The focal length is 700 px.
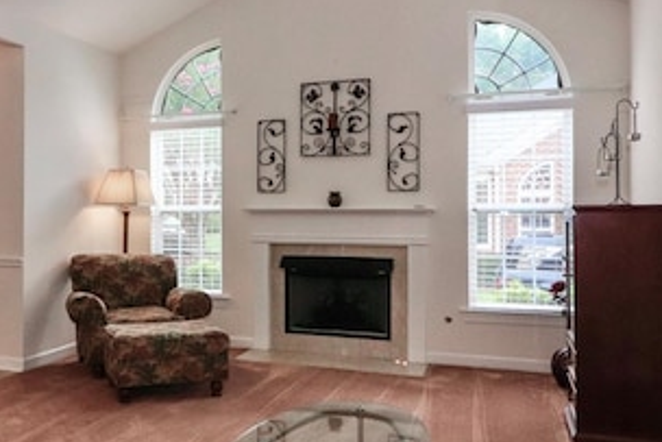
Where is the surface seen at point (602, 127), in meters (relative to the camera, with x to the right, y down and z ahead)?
(1.98, -0.71, 5.82)

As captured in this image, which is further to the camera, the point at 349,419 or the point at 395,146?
the point at 395,146

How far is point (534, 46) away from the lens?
19.6 ft

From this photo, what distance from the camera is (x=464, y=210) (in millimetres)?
5992

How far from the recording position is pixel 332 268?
6122mm

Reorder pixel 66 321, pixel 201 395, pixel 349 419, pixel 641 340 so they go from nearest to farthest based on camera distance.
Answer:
pixel 349 419, pixel 641 340, pixel 201 395, pixel 66 321

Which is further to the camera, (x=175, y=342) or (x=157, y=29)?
(x=157, y=29)

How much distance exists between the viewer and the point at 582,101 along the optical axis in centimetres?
584

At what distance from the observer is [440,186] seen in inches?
237

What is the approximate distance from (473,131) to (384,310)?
1633 mm

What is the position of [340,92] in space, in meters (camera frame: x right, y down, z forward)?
(0.05, -1.11, 6.14)

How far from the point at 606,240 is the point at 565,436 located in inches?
44.1

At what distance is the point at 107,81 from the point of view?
20.8 feet

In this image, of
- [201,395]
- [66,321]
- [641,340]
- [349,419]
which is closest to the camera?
[349,419]

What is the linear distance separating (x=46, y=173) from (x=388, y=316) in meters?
3.08

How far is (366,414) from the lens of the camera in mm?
3051

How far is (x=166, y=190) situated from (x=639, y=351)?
4.12 meters

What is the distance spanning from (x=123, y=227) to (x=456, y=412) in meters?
3.51

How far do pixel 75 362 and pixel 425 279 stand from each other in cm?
295

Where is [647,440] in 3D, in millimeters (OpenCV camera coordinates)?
(1532, 1097, 3925)

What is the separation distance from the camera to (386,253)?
607 cm

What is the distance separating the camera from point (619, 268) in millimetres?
3971

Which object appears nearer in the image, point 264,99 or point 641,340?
point 641,340
